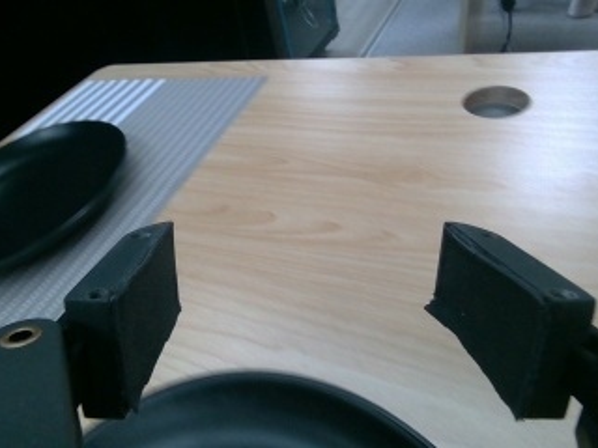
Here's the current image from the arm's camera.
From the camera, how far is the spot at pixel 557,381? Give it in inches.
It's about 2.8 in away.
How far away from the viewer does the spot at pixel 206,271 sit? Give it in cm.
The depth is 27.4 cm.
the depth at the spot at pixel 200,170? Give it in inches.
About 14.1 in from the camera.
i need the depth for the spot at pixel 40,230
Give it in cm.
The depth is 34.1 cm.
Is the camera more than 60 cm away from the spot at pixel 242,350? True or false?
false
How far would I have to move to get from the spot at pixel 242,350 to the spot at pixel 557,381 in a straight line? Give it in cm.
Estimated: 17.9 cm.
